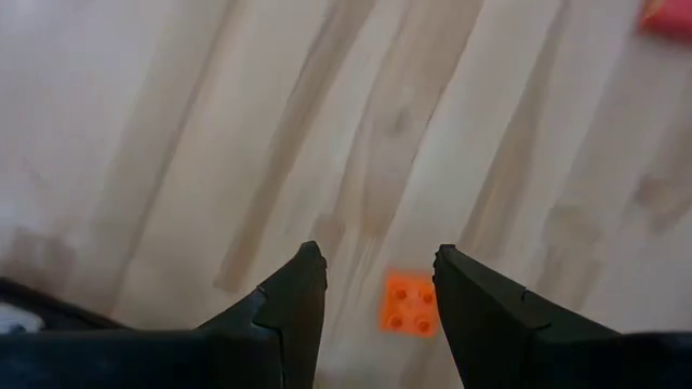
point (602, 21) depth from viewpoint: 213 mm
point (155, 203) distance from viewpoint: 219 mm
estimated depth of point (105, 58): 214 mm
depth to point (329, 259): 220 mm
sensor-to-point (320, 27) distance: 213 mm
